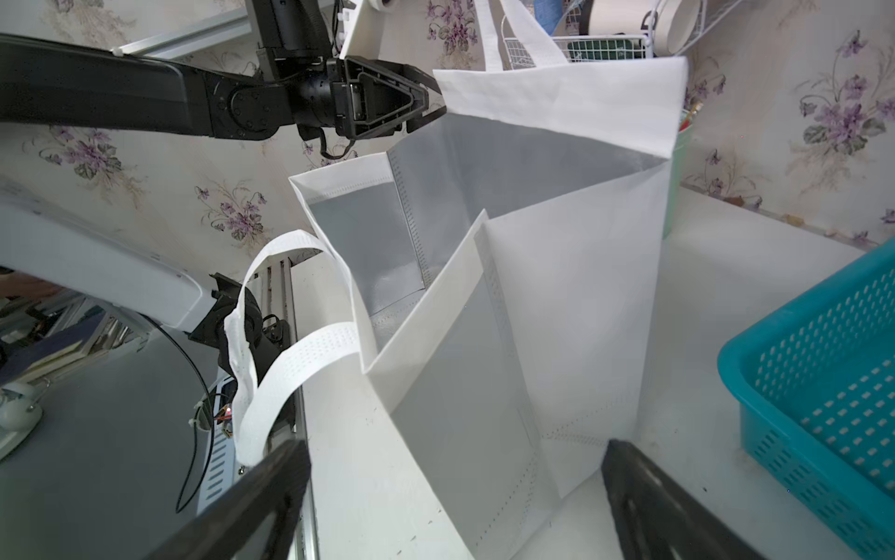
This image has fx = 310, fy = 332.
Query: Do we move right or left to line up with the blue basket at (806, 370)?
Result: right
Query: Would the blue basket remain out ahead of the end effector after it moves 10 centimeters forward? Answer yes or no.
Result: Yes.
